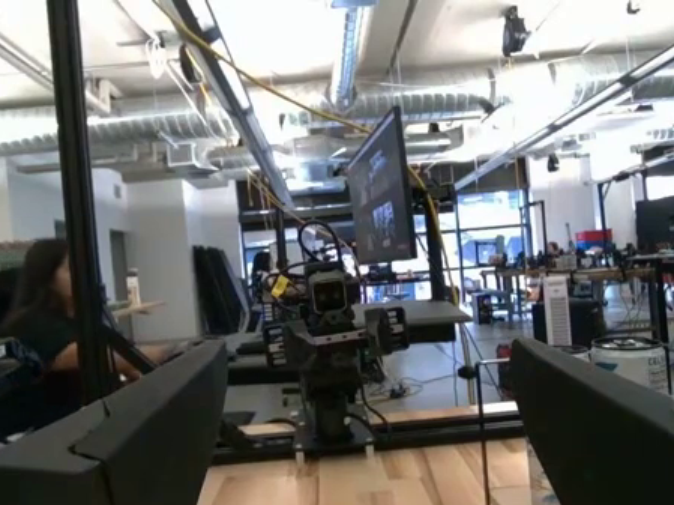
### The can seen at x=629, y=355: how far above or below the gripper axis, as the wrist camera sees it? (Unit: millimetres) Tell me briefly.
158 millimetres down relative to the gripper axis.

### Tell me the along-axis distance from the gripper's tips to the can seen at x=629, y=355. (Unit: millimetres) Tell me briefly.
272 millimetres from the fingertips.

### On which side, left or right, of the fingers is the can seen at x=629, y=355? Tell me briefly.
Right, no doubt.

